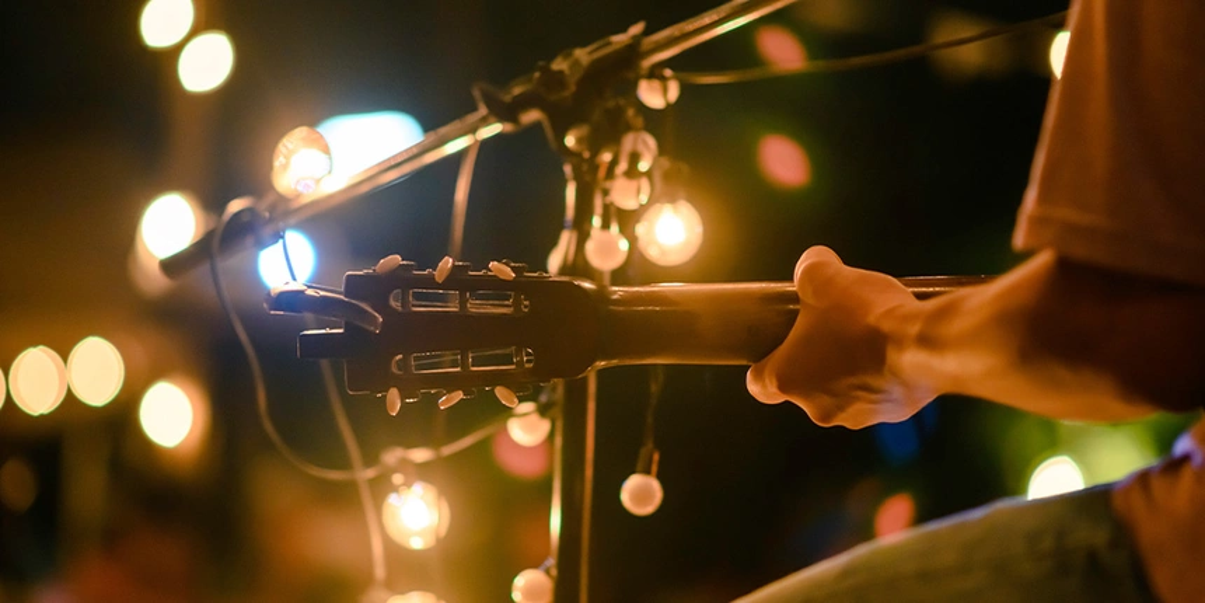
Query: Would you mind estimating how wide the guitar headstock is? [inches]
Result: 3.2 inches
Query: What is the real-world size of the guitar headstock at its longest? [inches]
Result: 7.4 inches
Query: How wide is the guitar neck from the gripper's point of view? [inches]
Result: 2.0 inches
